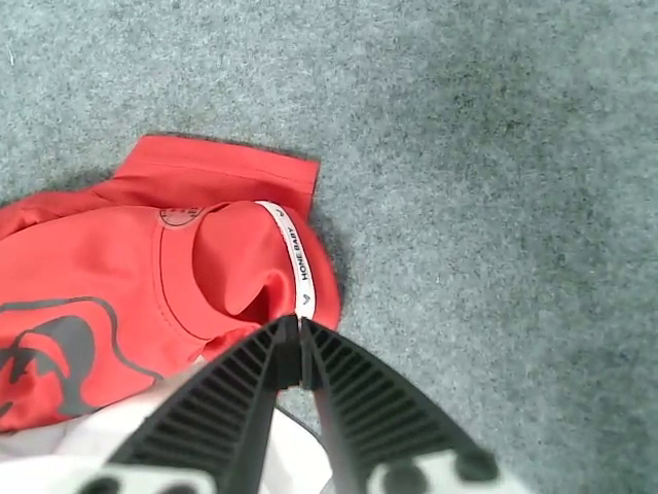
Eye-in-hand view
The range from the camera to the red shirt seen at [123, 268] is 0.218 m.
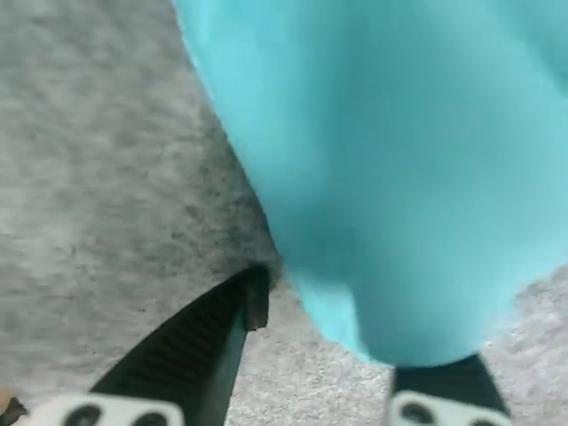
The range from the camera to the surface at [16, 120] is 0.080 m.
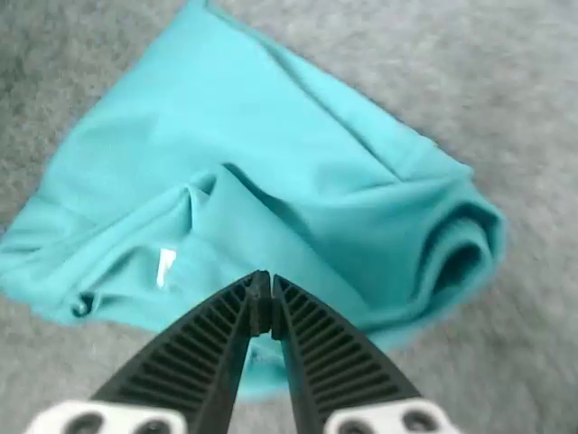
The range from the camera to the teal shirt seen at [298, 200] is 0.175 m.
